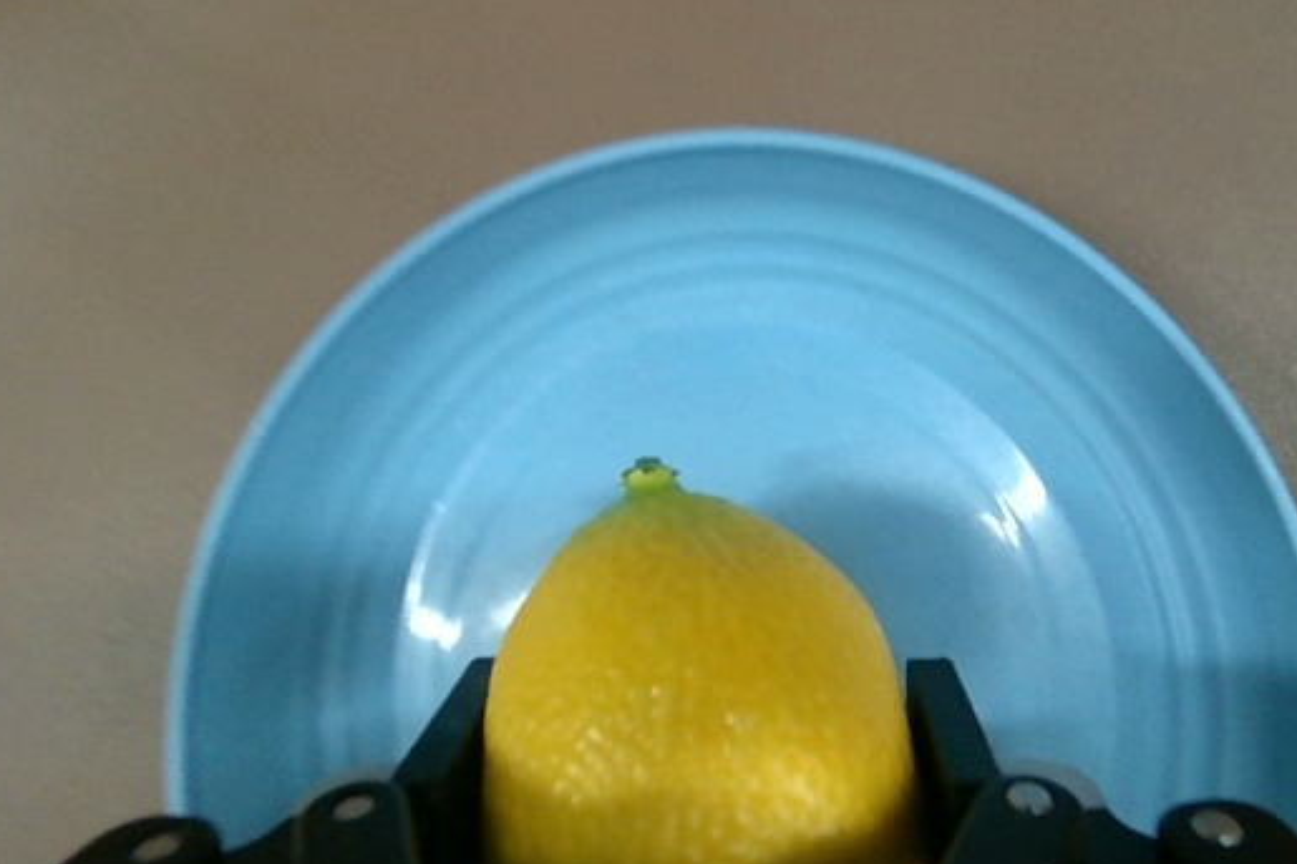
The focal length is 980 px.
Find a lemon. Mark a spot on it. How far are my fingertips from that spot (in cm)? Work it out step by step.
Where the fingertips would meet: at (714, 694), depth: about 16.4 cm
Lemon: at (698, 769), depth: about 11.0 cm
Forward = object depth - fingertip depth = 11.0 - 16.4 = -5.4 cm
Right of the fingertips: about 0.2 cm
Down from the fingertips: about -1.1 cm
Straight-line distance = sqrt(forward^2 + right^2 + down^2) = sqrt((-5.4)^2 + 0.2^2 + (-1.1)^2) = 5.5 cm
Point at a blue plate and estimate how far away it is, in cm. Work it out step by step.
Position in the image: (865, 348)
Opposite edges: (227, 477), (1292, 506)
Size in the image = sqrt((1292 - 227)^2 + (506 - 477)^2) = 1065 px
Actual size: about 18.5 cm
Depth = focal length * actual size / size in the image = 980 * 18.5 / 1065 = 17.0 cm
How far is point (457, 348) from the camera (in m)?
0.19
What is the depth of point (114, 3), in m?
0.23
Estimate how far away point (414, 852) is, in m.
0.10
